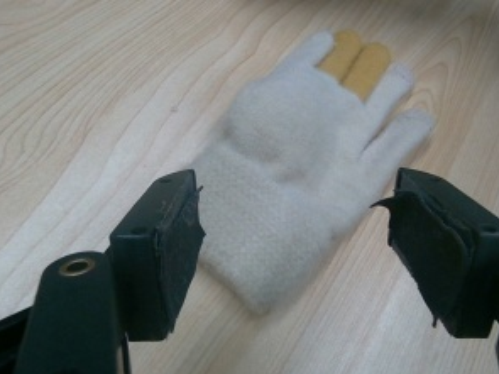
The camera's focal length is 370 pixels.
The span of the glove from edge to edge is 0.089m.
